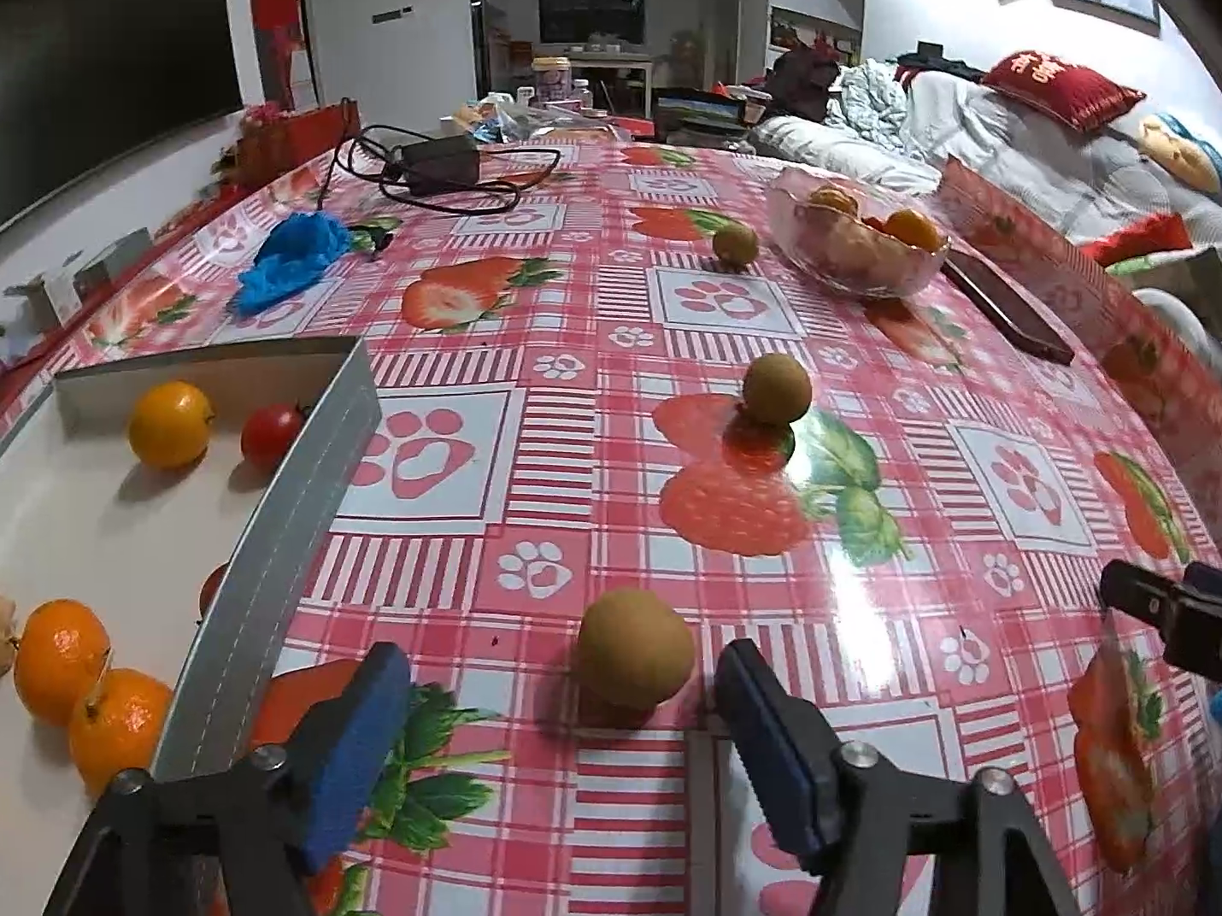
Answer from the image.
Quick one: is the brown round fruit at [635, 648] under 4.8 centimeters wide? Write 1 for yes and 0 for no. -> 1
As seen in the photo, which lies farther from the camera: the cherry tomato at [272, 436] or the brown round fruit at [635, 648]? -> The cherry tomato.
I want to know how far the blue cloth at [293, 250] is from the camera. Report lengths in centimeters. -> 28.7 centimeters.
